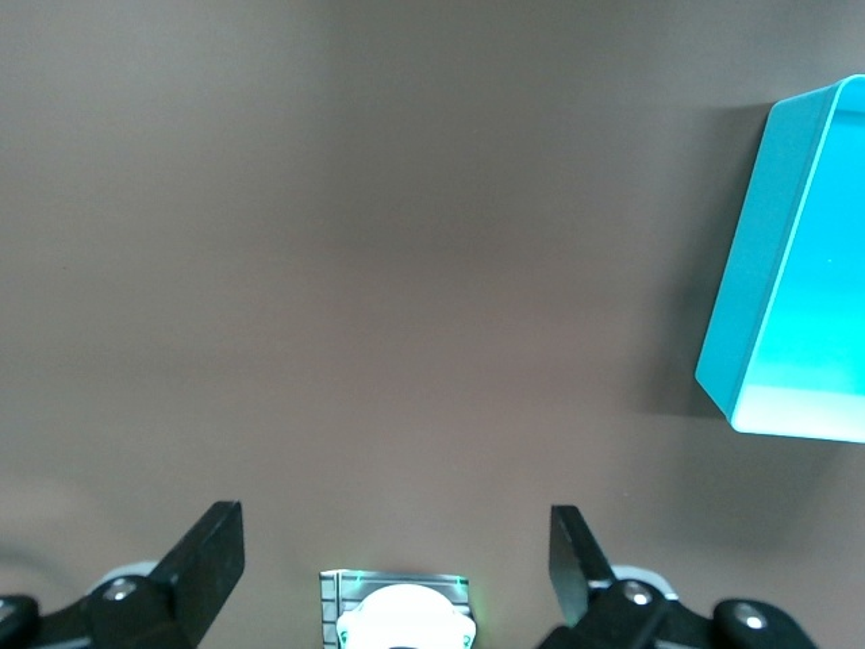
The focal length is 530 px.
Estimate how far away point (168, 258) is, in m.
0.557
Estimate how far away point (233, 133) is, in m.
0.516
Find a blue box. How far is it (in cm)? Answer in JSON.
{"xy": [781, 358], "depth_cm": 59.2}
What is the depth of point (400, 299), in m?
0.571
